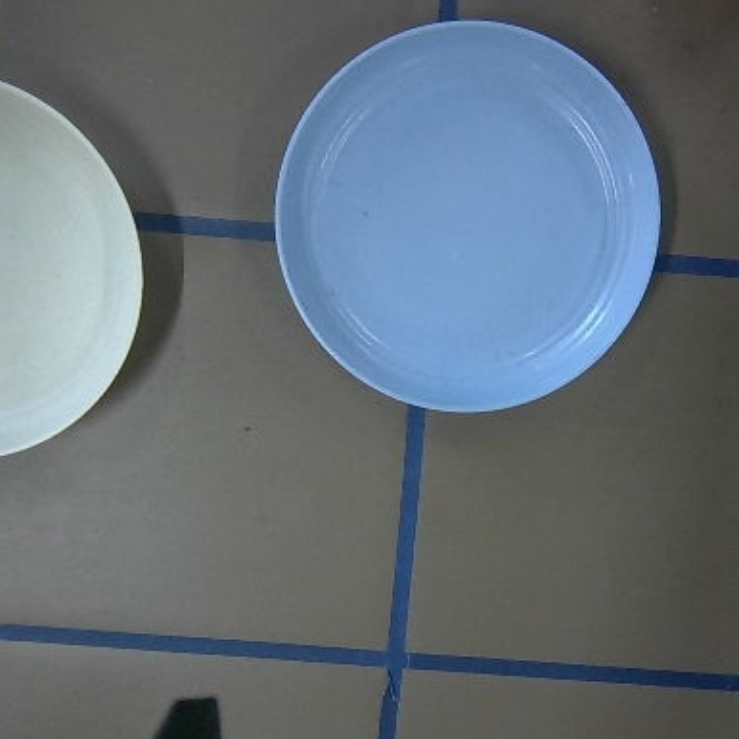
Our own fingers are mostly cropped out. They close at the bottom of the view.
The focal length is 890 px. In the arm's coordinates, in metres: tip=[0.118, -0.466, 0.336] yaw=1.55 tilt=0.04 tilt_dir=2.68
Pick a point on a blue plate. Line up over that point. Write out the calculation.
Blue plate: pixel (470, 192)
Where the gripper would land: (433, 450)
Error right in the image ≈ 0.022 m
Error up in the image ≈ 0.142 m
Image right, in the arm's axes = (cos(yaw), sin(yaw)) = (cos(1.55), sin(1.55)) = (0.021, 1.000)
Image up, in the arm's axes = (-sin(yaw), cos(yaw)) = (-1.000, 0.021)
Move = error right × image right + error up × image up = 0.022 × (0.021, 1.000) + 0.142 × (-1.000, 0.021) = (-0.142, 0.025) m
Target = tip + move = (0.118, -0.466) + (-0.142, 0.025) = (-0.024, -0.441) m
Distance to move = √((-0.142)² + 0.025²) = 0.144 m
Lined up already (within 0.02 m)? 0.144 ≥ 0.02, so no
